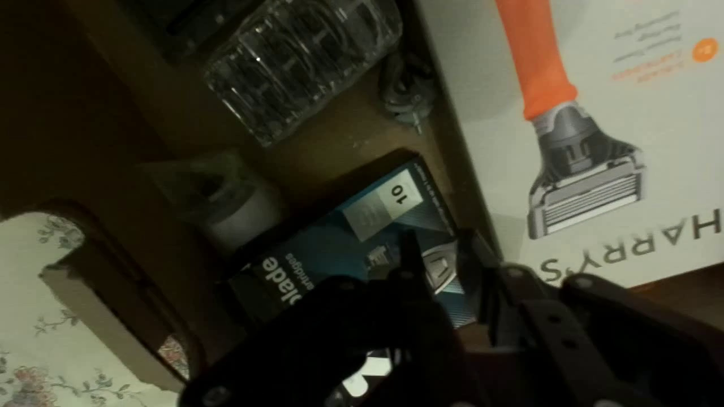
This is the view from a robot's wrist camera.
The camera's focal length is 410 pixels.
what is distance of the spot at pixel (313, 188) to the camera ~216 mm
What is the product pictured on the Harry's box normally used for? It is a razor, used for shaving hair.
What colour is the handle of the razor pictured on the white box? The razor's handle is orange.
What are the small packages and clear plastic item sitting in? A dim, brown box or drawer.
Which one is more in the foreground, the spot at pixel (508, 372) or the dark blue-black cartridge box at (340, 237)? the spot at pixel (508, 372)
